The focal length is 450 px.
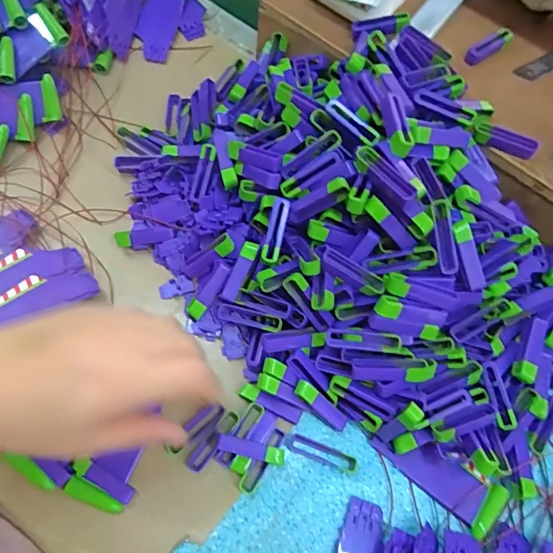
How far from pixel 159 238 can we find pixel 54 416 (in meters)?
0.17

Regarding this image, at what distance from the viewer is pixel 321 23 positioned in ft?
1.29

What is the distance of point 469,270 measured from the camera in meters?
0.30

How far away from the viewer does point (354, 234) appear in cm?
31.7

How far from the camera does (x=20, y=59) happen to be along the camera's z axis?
1.235 feet

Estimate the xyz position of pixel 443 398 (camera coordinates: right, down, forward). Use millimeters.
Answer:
(110, 82, 305)

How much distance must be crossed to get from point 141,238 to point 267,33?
8.57 inches

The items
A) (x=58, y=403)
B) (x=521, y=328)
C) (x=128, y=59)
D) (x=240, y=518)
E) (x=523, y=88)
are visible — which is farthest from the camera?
(x=128, y=59)

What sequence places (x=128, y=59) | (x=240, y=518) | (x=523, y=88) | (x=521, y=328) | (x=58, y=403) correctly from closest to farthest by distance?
(x=58, y=403)
(x=240, y=518)
(x=521, y=328)
(x=523, y=88)
(x=128, y=59)

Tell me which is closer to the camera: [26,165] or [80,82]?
[26,165]

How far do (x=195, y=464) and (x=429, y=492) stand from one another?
158 millimetres

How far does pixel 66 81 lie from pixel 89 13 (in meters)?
0.07

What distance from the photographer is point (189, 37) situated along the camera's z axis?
1.464ft

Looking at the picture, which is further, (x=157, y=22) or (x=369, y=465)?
(x=157, y=22)

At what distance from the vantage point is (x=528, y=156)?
347 mm

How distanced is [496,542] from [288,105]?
32.9 cm

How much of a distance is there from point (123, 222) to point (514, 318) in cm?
30.4

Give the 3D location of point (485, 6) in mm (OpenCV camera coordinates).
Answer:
(179, -233, 415)

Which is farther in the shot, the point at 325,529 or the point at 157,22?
the point at 157,22

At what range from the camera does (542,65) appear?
1.292ft

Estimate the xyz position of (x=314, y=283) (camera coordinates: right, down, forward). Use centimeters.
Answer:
(2.5, 0.5, 30.6)

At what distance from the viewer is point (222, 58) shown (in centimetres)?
44.6

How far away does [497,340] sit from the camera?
1.083 ft
